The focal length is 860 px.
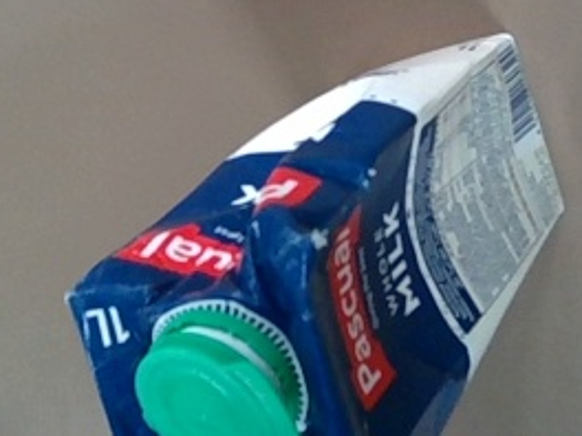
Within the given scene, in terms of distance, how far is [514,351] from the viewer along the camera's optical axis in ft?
1.120

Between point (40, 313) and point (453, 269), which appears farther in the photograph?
point (40, 313)

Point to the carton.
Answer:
[338, 327]

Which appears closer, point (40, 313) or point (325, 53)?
point (325, 53)

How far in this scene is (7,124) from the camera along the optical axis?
1.308 feet

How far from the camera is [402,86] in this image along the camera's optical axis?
0.220 meters

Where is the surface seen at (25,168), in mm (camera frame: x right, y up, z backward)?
(-126, 24, -405)

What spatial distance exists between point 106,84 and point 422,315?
207 millimetres

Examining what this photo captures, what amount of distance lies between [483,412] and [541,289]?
6.3 centimetres

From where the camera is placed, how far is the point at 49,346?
1.460ft

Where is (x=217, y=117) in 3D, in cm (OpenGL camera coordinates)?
(-3.0, 4.2, -35.3)

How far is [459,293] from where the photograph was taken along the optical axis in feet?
0.757

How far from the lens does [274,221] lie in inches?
6.08

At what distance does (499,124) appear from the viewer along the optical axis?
268 mm

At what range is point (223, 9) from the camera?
0.333 metres

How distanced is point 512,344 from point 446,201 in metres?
0.126

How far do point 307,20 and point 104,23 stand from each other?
0.093 m

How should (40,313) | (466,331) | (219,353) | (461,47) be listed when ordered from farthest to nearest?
(40,313) → (461,47) → (466,331) → (219,353)
